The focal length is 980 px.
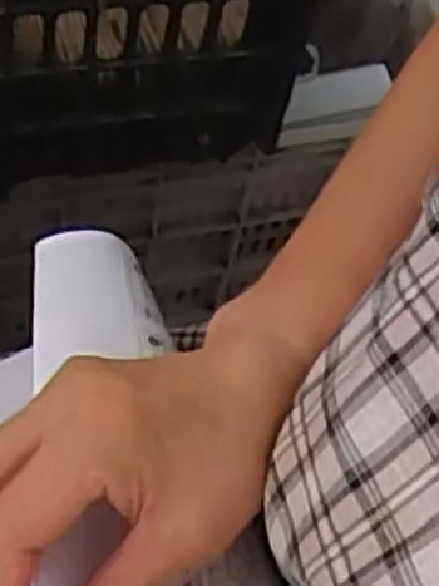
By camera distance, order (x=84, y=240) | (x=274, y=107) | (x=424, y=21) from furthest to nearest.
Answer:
(x=424, y=21) > (x=274, y=107) > (x=84, y=240)

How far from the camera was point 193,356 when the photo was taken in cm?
34.6

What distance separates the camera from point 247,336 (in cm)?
34.4

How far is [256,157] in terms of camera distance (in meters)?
0.806

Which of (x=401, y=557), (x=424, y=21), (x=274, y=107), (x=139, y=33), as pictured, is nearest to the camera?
(x=401, y=557)

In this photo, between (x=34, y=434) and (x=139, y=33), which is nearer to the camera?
(x=34, y=434)

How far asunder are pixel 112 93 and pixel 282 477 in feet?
1.414

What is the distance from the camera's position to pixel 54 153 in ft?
2.373

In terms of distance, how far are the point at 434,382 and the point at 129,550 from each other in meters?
0.109

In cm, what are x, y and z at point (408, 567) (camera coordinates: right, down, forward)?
(4.5, 6.6, 24.9)

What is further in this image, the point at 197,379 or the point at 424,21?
the point at 424,21

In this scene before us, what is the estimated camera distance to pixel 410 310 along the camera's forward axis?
0.266m

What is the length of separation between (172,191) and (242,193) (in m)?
0.078

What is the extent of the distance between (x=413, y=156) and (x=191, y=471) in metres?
0.172

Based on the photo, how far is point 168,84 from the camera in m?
0.680

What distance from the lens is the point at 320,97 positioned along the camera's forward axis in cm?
85.5

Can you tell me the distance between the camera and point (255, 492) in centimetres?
31.0

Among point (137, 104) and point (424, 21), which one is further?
point (424, 21)

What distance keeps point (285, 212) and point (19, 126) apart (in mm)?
330

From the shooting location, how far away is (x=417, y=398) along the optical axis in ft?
0.855

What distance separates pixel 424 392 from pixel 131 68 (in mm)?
447

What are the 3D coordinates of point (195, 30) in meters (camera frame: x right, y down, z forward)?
(-0.017, -0.185, 0.681)

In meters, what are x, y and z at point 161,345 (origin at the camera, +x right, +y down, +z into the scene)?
(-0.024, 0.021, 0.402)
